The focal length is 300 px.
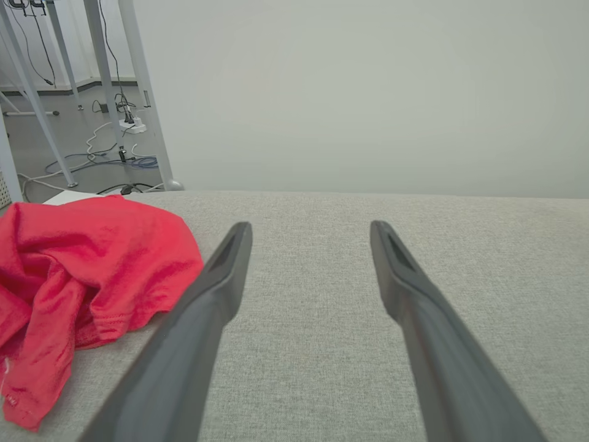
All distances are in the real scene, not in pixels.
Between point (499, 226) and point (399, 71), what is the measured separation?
13.64 inches

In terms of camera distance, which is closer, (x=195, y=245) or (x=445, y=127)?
(x=195, y=245)

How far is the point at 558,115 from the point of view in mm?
576

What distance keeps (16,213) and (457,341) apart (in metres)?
0.348

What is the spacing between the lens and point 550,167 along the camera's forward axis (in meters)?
0.641

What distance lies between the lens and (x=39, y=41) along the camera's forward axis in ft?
6.698

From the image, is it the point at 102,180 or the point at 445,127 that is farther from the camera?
the point at 102,180

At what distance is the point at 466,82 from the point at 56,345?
2.314 ft

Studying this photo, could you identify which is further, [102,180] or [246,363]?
[102,180]

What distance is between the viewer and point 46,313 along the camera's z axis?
0.230 m

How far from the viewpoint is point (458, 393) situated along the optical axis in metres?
0.054

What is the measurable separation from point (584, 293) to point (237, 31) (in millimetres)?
633

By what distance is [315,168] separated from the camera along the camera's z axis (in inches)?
27.20

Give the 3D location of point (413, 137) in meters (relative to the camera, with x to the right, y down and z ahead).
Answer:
(0.254, -0.180, 0.629)

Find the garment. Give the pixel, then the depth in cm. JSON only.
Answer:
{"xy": [48, 288], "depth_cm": 23.8}

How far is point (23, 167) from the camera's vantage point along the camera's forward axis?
4.541ft

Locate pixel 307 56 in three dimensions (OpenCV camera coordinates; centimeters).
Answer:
(2.5, -31.2, 55.4)

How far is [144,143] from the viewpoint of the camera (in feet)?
5.371
